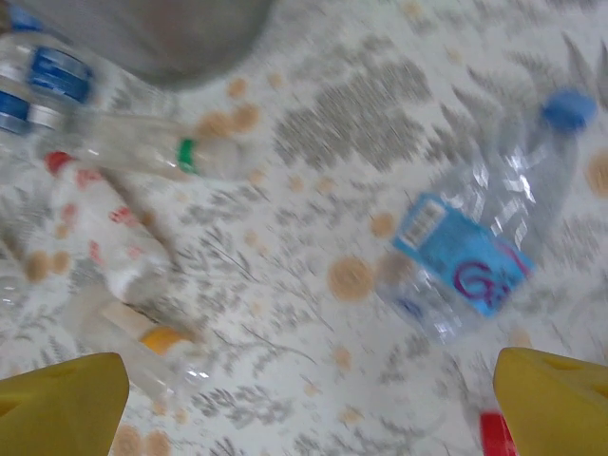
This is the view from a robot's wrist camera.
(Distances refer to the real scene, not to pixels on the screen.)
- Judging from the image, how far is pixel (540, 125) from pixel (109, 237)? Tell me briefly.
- ~40.3 centimeters
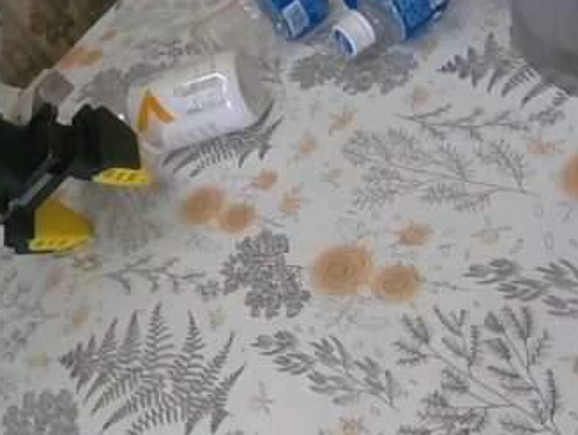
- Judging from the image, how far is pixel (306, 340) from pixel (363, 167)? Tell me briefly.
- ~14.4 centimeters
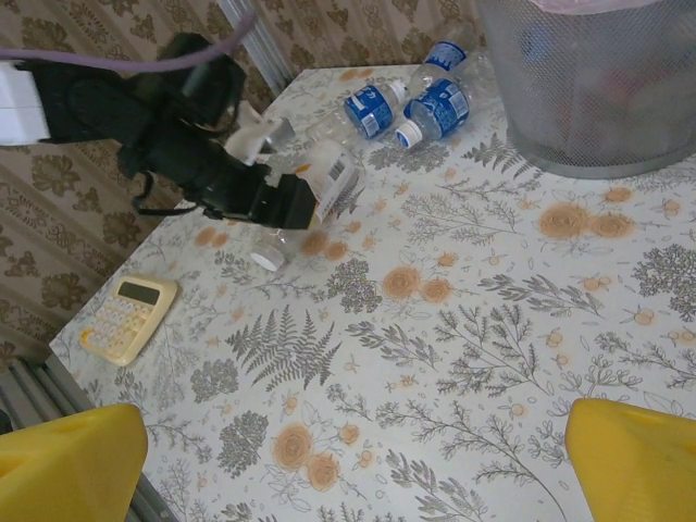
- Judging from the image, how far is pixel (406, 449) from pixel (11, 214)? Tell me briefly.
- ~67.4 centimeters
